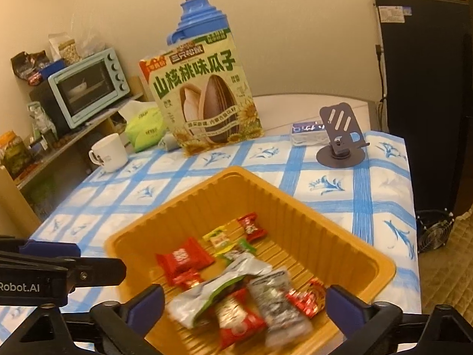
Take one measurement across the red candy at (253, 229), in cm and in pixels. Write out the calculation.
Actual size ≈ 3.5 cm
Edge pixels: (246, 215), (258, 238)
Size in the image = √((258 - 246)² + (238 - 215)²) = 26 px
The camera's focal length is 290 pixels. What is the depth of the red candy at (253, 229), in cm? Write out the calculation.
Distance from the camera = focal length × actual size / size in the image = 290 × 3.5 / 26 = 39.0 cm
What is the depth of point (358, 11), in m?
0.81
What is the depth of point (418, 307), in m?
0.25
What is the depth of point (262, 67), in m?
1.12
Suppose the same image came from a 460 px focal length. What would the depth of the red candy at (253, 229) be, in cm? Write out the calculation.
Distance from the camera = focal length × actual size / size in the image = 460 × 3.5 / 26 = 61.9 cm
